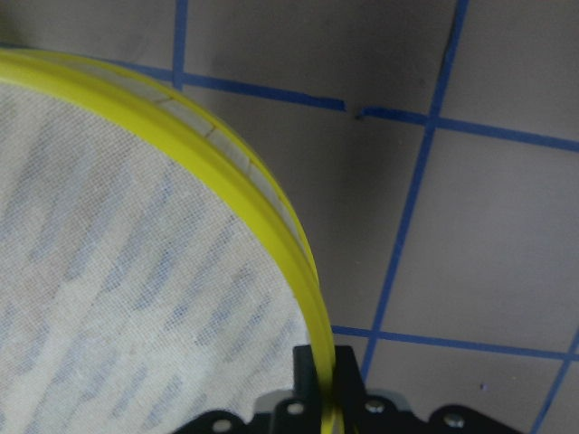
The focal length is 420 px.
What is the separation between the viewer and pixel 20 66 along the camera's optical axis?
101mm

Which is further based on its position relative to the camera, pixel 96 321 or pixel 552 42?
pixel 552 42

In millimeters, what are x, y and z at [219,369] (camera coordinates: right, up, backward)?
(-31, -63, -170)

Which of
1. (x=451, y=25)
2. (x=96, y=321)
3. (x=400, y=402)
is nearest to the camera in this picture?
(x=400, y=402)

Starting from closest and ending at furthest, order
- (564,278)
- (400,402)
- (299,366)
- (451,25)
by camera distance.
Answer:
1. (400,402)
2. (299,366)
3. (451,25)
4. (564,278)

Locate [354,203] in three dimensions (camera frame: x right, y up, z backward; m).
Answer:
(0.059, 0.010, -0.416)

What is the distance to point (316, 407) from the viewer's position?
11.5 cm

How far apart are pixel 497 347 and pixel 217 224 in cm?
44.8

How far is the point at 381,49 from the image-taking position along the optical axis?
1.207 feet

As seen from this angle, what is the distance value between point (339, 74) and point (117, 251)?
0.925 feet

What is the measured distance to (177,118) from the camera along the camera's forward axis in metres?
0.11

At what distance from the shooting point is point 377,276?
44.4 centimetres

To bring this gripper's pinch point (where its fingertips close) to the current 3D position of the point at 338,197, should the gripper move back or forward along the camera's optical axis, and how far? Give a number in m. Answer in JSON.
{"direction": "forward", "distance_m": 0.254}

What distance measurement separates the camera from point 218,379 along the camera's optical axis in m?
0.17

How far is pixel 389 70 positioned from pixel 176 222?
290mm

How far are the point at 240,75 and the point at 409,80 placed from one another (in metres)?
0.15

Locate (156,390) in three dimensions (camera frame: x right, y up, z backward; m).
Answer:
(-0.057, -0.072, -0.171)

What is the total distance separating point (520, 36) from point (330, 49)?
16.9 cm

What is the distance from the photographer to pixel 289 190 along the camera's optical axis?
1.342ft

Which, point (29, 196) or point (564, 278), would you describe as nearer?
point (29, 196)

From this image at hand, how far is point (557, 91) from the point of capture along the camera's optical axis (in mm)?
385

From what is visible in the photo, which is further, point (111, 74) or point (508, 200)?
point (508, 200)

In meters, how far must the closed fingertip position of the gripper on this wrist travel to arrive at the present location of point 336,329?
0.32

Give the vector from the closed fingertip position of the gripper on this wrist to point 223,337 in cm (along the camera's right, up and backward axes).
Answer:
(-3.9, 1.1, -0.6)

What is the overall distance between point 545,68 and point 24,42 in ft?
1.51

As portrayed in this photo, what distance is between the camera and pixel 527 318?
1.538 ft

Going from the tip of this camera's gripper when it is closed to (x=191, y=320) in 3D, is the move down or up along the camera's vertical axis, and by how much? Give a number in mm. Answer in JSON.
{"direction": "up", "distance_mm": 19}
